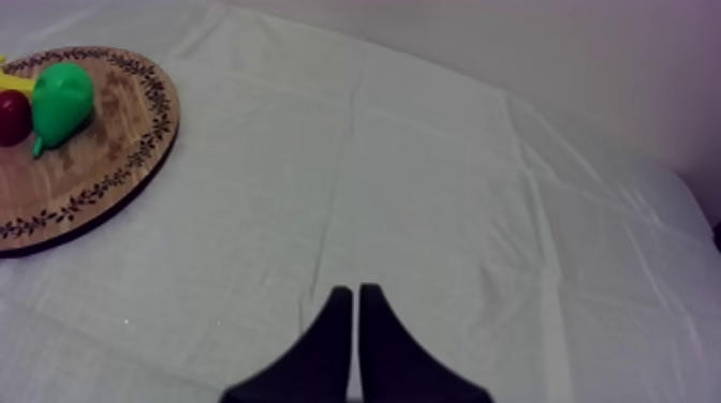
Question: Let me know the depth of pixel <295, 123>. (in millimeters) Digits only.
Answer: 422

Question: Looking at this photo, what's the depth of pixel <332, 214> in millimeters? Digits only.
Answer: 351

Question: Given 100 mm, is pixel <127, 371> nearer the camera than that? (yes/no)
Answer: no

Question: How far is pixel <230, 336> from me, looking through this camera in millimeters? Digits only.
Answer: 254

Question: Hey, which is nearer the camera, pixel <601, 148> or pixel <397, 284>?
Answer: pixel <397, 284>

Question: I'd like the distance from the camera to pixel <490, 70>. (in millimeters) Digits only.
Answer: 606

